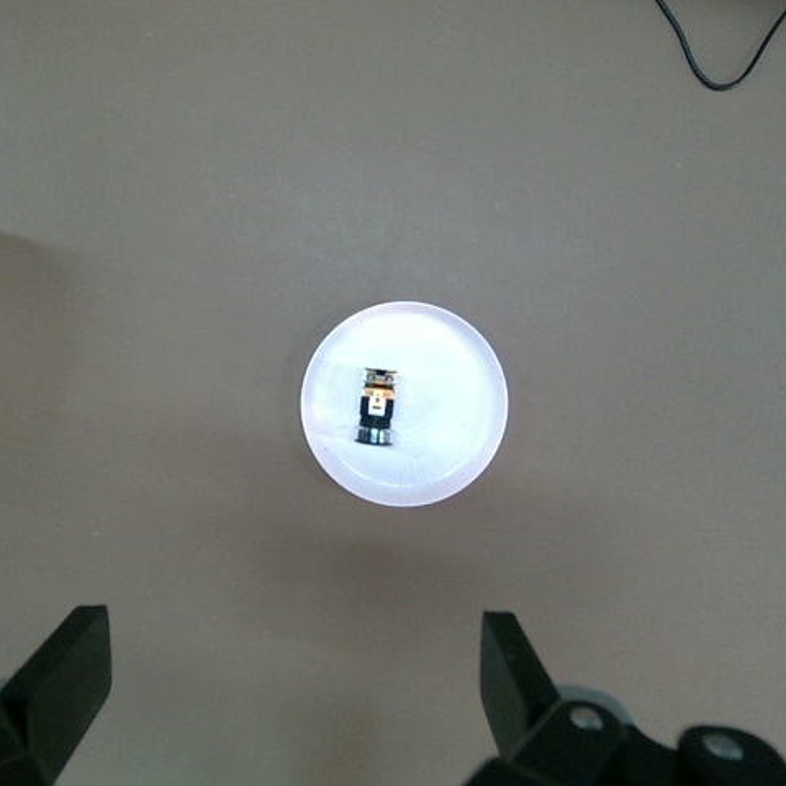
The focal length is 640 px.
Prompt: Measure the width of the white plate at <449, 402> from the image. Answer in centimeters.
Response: About 18.4cm.

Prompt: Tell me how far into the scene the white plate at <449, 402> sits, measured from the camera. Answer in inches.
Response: About 22.8in.

